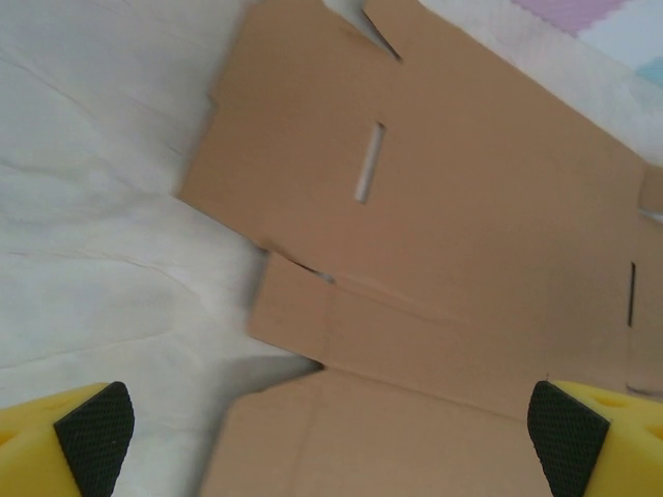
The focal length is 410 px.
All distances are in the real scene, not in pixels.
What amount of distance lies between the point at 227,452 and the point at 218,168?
14.7 centimetres

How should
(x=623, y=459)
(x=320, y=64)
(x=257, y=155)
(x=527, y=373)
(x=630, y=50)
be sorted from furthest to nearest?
(x=630, y=50)
(x=527, y=373)
(x=320, y=64)
(x=257, y=155)
(x=623, y=459)

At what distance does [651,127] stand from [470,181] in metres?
0.259

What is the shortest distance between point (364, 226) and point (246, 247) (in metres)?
0.076

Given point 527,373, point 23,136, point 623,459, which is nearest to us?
point 623,459

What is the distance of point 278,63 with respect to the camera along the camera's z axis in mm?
244

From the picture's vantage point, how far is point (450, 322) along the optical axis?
271 mm

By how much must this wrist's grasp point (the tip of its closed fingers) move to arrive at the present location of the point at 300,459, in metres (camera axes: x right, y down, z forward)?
(-0.014, 0.077, 0.124)

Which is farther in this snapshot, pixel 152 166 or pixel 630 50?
pixel 630 50

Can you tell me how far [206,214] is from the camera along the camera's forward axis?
215 mm

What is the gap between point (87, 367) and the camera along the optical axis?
0.183 m

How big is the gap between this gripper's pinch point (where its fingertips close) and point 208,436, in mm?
135

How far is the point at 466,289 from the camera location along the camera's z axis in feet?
0.920

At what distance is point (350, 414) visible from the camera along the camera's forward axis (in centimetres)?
23.3

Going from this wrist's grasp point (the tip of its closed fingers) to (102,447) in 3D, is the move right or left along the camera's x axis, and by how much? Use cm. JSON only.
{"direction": "left", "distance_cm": 4.6}

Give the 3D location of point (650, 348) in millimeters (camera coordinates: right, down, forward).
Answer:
(288, 88, 357)

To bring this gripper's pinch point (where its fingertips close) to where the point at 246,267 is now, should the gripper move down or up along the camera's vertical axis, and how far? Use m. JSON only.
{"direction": "up", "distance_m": 0.026}

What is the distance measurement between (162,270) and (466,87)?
25.4 cm

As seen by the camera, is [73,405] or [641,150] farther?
[641,150]

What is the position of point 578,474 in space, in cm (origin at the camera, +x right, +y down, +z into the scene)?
(4.8, 4.2, 7.6)

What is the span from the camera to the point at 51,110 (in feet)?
0.627

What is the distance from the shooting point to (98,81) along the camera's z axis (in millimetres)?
201

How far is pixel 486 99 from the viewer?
1.029ft

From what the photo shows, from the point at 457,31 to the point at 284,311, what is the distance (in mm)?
253

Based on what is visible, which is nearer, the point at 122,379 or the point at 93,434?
the point at 93,434

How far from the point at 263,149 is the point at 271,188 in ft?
0.077

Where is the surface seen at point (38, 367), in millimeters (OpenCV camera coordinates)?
(-125, 51, 176)
